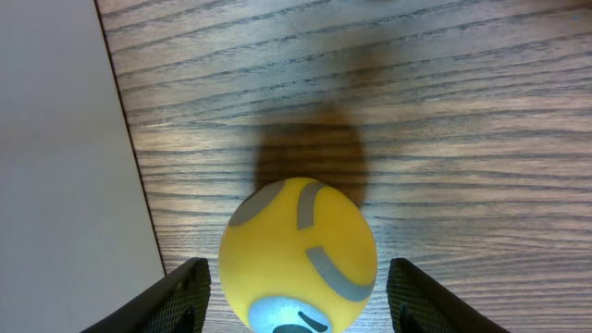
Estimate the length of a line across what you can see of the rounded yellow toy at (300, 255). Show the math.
Actual span ~ 5.1 cm
Endpoints: (219, 255), (376, 255)
Span in the image = 376 - 219 = 157 px
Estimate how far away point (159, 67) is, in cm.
12.1
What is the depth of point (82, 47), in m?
0.112
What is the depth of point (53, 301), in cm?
10.5
